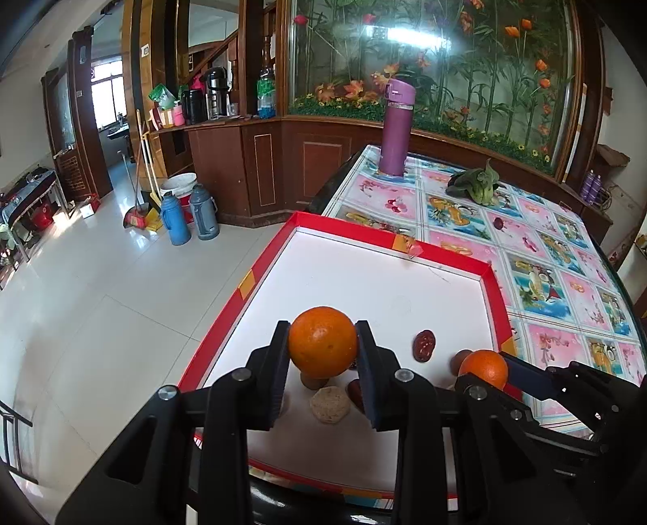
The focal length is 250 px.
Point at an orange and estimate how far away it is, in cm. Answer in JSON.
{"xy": [322, 338], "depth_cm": 9.9}
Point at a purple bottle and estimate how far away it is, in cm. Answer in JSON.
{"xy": [400, 95], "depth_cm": 40.3}
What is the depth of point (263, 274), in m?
0.243
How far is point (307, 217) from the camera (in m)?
0.300
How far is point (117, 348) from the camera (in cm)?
90.3
